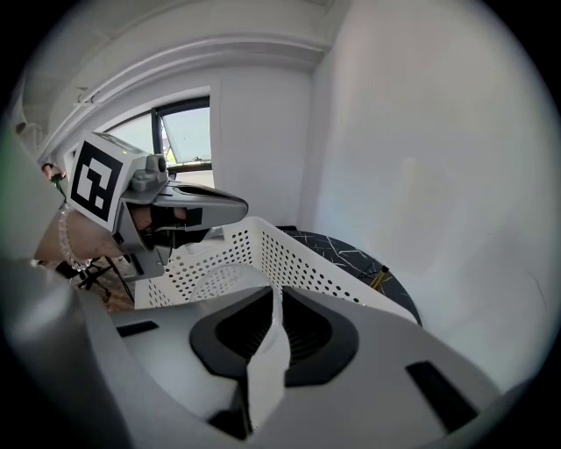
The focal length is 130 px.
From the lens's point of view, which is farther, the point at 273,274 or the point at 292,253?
the point at 273,274

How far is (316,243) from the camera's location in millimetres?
583

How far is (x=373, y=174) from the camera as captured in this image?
1.682 ft

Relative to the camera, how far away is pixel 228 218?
0.471ft

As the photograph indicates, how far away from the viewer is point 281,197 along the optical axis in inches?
65.92

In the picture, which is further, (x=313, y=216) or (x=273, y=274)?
(x=313, y=216)

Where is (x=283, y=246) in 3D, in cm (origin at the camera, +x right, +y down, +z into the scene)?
(0.6, 4.6, 25.9)

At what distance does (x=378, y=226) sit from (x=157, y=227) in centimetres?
68.6

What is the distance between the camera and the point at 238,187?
1.535 metres

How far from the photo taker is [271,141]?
1.315 meters

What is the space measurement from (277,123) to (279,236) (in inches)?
57.50

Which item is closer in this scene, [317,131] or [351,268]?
[351,268]

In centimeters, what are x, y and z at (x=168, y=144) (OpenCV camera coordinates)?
(-162.5, -115.9, 141.2)

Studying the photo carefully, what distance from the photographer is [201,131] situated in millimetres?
1412

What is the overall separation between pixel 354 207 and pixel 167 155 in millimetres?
2438

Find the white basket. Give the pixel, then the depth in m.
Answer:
[299, 263], 0.238 m

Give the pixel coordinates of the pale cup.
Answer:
(216, 282)

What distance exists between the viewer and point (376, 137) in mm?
454

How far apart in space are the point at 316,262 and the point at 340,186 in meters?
0.739
